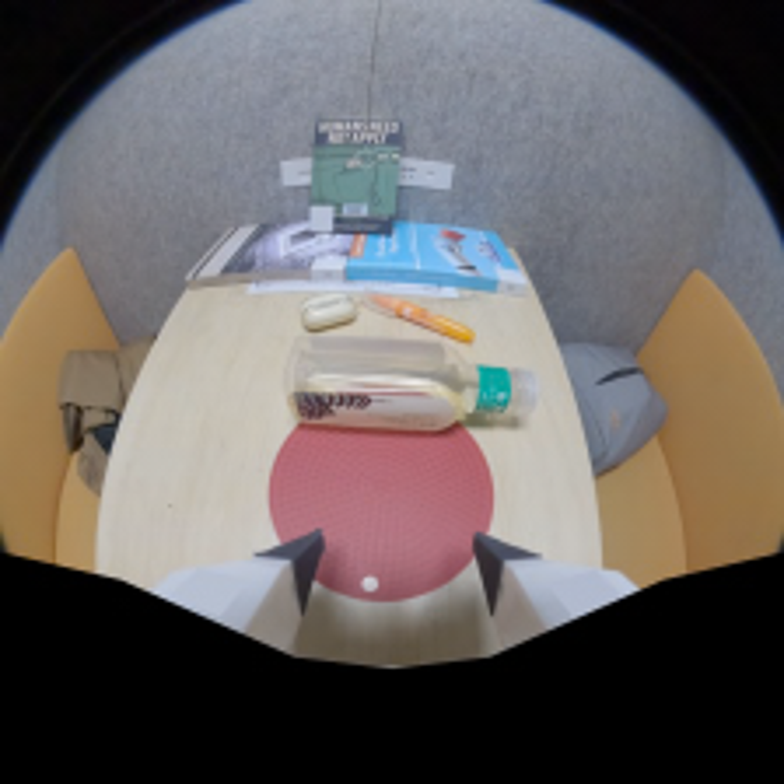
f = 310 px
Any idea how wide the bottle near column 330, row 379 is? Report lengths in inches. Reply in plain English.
To fit around the bottle near column 330, row 379, the fingers should spread 2.7 in.
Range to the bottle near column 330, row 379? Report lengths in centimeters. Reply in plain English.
The bottle near column 330, row 379 lies at roughly 21.3 cm from the camera.
